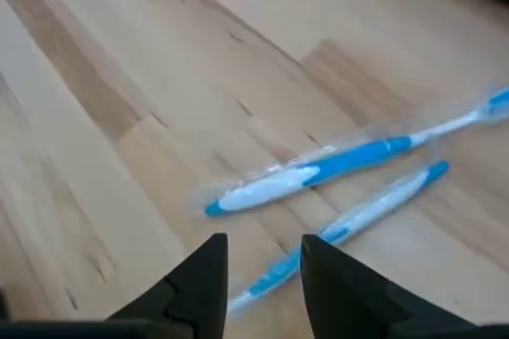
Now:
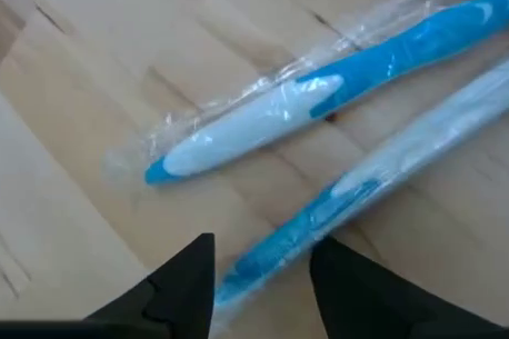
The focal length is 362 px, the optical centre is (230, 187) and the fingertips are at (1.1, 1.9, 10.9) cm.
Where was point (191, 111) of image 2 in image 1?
[237, 176]
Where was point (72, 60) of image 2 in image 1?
[168, 142]
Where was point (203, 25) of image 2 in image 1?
[247, 132]
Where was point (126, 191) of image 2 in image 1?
[192, 218]
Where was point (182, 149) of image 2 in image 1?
[231, 196]
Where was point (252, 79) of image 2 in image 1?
[273, 163]
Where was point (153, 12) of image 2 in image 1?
[220, 123]
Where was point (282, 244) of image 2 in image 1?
[289, 263]
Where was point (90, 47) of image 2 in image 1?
[181, 137]
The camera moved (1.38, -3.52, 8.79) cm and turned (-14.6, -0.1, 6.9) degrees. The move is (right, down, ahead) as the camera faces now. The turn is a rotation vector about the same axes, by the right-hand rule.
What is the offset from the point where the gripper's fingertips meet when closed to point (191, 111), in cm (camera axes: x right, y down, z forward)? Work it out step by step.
In image 1: (237, 176)
Lens distortion: small
With the camera's turn undone = (237, 176) rotated by (14.6, 0.1, -6.9) degrees = (231, 80)
Parallax in x = 231 - 191 = 40 px
Pixels from centre = 231 - 230 = 1 px
Depth = (focal length * move right - pixels from centre * move ahead) / parallax = (362 * 1.38 - 1 * 8.79) / 40 = (499.56 - 8.79) / 40 = 490.77 / 40 = 12.3 cm
Right of the camera = (x - centre x) * depth / focal length = (191 - 230) * 12.3 / 362 = -1.3 cm
Down from the camera = (y - centre y) * depth / focal length = (111 - 187) * 12.3 / 362 = -2.6 cm
Offset = (right, down, depth) - fingertips = (-1.3, -2.6, 12.3) - (1.1, 1.9, 10.9) = (-2.4, -4.5, 1.4) cm
Would the fingertips close on that exact spot? no
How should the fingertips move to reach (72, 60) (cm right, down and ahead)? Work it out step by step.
In image 1: (168, 142)
Lens distortion: small
With the camera's turn undone = (168, 142) rotated by (14.6, 0.1, -6.9) degrees = (154, 52)
Parallax in x = 154 - 72 = 82 px
Pixels from centre = 154 - 230 = -76 px
Depth = (focal length * move right - pixels from centre * move ahead) / parallax = (362 * 1.38 - (-76) * 8.79) / 82 = (499.56 - (-668.04)) / 82 = 1167.6 / 82 = 14.2 cm
Right of the camera = (x - centre x) * depth / focal length = (72 - 230) * 14.2 / 362 = -6.2 cm
Down from the camera = (y - centre y) * depth / focal length = (60 - 187) * 14.2 / 362 = -5.0 cm
Offset = (right, down, depth) - fingertips = (-6.2, -5.0, 14.2) - (1.1, 1.9, 10.9) = (-7.3, -6.9, 3.3) cm
Would the fingertips close on that exact spot? no
